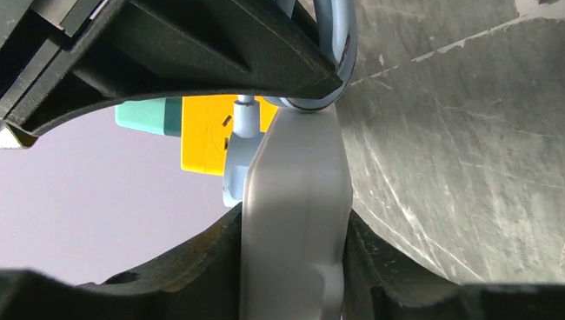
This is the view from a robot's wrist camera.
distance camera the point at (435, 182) about 243 millimetres
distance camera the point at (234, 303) about 112 millimetres
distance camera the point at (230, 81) about 148 millimetres
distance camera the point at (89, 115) about 643 millimetres
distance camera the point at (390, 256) about 90 millimetres
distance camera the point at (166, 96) about 147 millimetres
